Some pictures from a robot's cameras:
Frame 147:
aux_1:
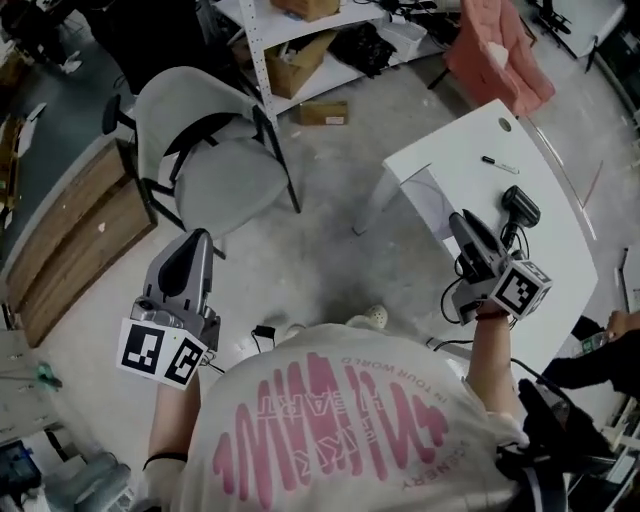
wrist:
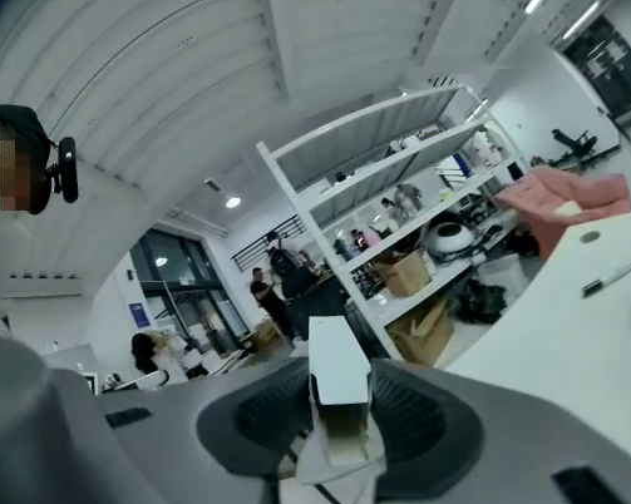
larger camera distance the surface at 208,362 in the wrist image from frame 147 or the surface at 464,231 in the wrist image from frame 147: surface at 208,362 in the wrist image from frame 147
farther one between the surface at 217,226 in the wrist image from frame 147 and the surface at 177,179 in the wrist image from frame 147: surface at 217,226 in the wrist image from frame 147
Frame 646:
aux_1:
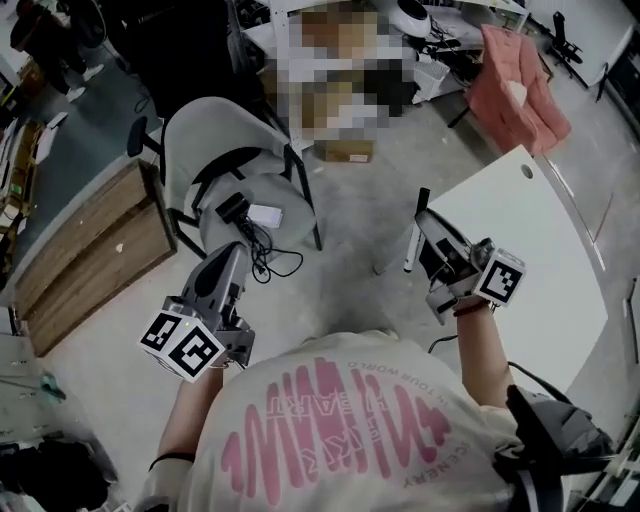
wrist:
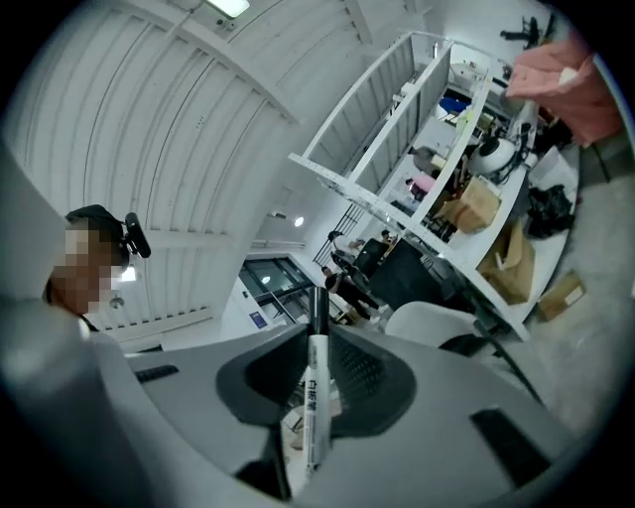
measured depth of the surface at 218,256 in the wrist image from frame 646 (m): 2.10
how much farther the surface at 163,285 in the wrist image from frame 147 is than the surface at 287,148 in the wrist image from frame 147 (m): 2.55
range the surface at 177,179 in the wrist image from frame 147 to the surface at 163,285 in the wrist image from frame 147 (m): 3.20
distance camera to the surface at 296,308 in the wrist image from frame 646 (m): 4.66
